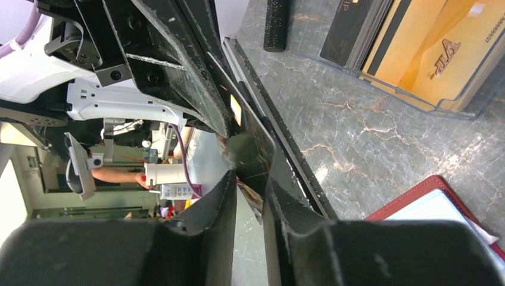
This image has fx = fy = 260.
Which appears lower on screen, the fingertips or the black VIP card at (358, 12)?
the fingertips

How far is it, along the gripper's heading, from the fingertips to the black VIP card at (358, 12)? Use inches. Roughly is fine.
9

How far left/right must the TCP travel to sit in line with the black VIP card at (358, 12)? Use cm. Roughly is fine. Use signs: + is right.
13

